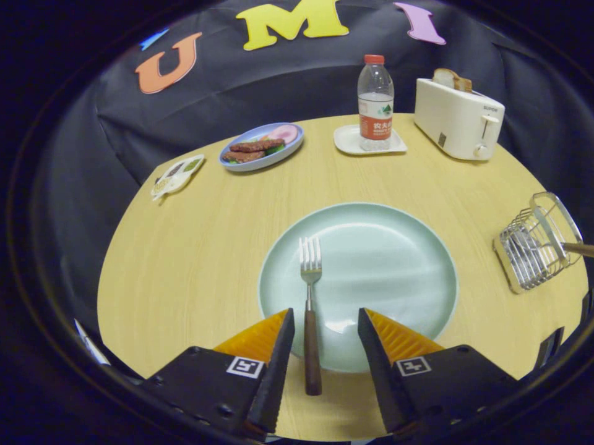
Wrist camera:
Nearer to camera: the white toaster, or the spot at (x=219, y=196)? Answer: The white toaster
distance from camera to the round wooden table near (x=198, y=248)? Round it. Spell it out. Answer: Twelve inches
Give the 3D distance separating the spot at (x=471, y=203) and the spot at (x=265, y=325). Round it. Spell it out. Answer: Thirteen inches
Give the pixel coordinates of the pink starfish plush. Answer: Not in this picture
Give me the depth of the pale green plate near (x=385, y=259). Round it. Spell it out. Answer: Eight inches
